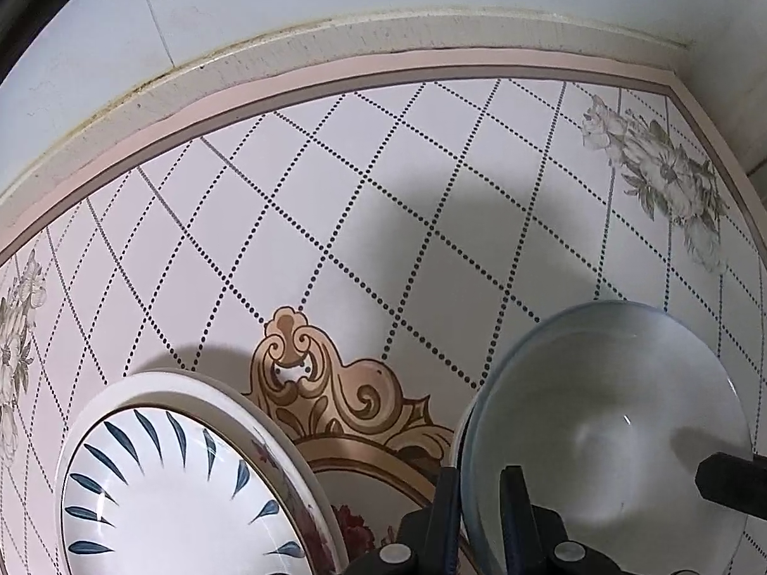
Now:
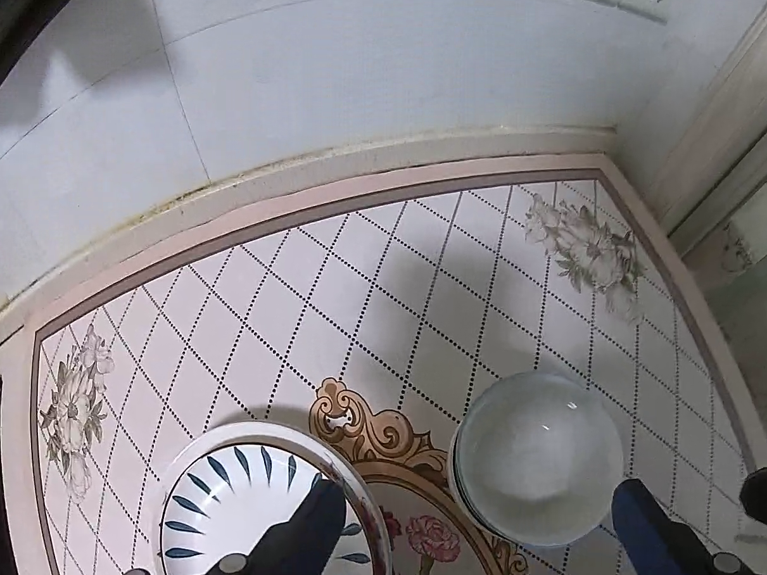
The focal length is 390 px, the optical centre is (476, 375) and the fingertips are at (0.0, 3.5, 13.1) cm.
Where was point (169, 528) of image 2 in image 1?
[71, 515]
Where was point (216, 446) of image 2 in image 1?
[116, 407]
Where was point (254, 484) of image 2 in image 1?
[167, 464]
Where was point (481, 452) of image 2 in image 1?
[508, 437]
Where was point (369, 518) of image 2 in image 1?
[313, 529]
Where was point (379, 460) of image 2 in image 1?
[347, 436]
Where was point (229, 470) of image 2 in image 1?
[135, 441]
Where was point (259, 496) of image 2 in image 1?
[174, 481]
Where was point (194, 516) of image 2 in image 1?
[100, 500]
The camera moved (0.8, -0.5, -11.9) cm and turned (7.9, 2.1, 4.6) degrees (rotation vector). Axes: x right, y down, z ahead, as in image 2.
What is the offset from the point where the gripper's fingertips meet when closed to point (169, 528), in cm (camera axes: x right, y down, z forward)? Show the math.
Same point in image 1: (71, 515)
Lens distortion: too large to triangulate
Depth by eye: about 21.4 cm
Right of the camera: about -23.9 cm
Down from the camera: about 11.9 cm
From the fingertips = (right, down, depth) - fingertips = (-23.9, 11.9, 21.4) - (0.0, 3.5, 13.1) = (-23.9, 8.4, 8.3) cm
If I closed now, would that point be between the fingertips? no
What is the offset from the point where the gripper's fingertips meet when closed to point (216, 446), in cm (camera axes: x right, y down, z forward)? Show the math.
Same point in image 1: (116, 407)
Lens distortion: too large to triangulate
Depth by eye: about 24.4 cm
Right of the camera: about -19.8 cm
Down from the camera: about 5.4 cm
From the fingertips = (right, down, depth) - fingertips = (-19.8, 5.4, 24.4) - (0.0, 3.5, 13.1) = (-19.8, 1.9, 11.3) cm
If I closed now, would that point be between the fingertips? no
